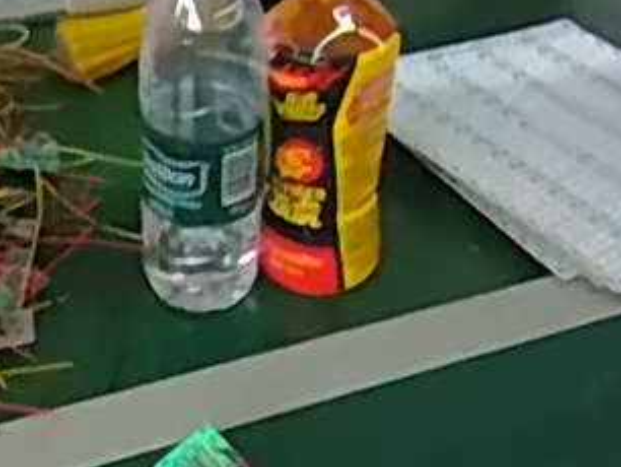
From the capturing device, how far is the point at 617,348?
2.220 ft

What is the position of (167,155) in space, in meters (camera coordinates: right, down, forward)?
(-0.072, -0.039, 0.633)

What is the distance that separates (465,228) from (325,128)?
14.9 centimetres

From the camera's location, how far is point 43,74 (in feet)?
2.829

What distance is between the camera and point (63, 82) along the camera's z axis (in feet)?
2.832

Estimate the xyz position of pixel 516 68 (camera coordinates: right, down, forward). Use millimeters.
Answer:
(144, -115, 897)

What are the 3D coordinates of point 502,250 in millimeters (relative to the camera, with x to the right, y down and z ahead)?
(111, 10, 739)

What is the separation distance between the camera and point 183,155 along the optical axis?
24.68 inches

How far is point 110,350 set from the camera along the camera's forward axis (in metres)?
0.661

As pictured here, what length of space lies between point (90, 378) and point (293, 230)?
0.136 m

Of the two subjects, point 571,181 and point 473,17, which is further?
point 473,17

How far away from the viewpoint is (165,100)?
2.181 ft

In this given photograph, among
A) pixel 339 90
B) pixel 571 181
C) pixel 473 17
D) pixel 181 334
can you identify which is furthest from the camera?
pixel 473 17

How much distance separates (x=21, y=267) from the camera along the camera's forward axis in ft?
2.264

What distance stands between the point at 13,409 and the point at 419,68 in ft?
1.255

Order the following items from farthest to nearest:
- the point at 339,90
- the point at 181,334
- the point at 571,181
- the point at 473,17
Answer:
the point at 473,17 → the point at 571,181 → the point at 181,334 → the point at 339,90

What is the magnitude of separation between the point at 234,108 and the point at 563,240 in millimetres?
208

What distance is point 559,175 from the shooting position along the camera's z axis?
2.550 feet

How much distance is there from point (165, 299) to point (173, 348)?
0.105 feet

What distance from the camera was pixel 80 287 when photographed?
690 millimetres

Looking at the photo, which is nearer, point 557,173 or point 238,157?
point 238,157

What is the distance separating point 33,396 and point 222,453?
110mm

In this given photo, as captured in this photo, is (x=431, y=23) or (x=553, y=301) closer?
(x=553, y=301)
